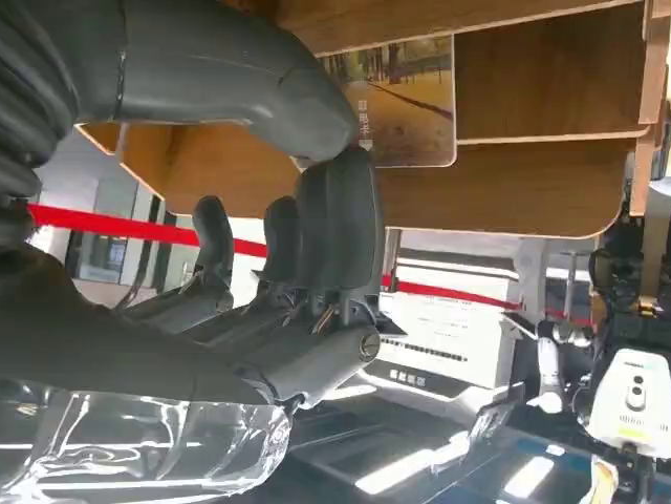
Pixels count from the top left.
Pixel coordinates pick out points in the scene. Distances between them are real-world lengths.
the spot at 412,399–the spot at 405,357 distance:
68.7 cm
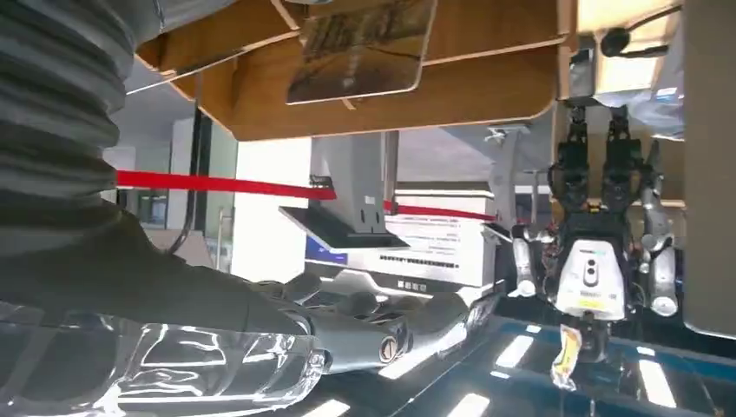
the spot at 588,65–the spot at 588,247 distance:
159.6 cm
